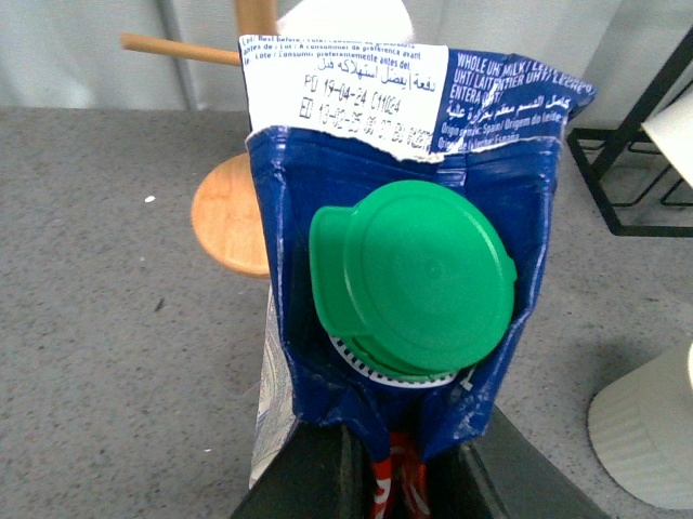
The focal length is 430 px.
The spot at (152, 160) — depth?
385mm
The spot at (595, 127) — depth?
473mm
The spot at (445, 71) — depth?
72mm
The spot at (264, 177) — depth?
63mm
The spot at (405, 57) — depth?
71mm
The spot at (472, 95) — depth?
71mm
